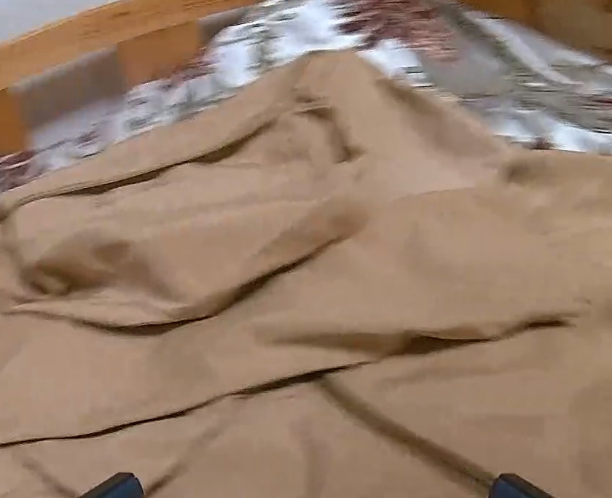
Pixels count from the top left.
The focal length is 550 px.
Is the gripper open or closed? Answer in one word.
Open
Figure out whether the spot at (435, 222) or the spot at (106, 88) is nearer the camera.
spot at (435, 222)
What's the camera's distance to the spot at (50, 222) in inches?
13.6
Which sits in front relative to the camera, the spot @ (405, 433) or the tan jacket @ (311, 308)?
spot @ (405, 433)
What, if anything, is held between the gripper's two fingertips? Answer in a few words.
Nothing
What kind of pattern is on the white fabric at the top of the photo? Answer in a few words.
A floral or leafy print
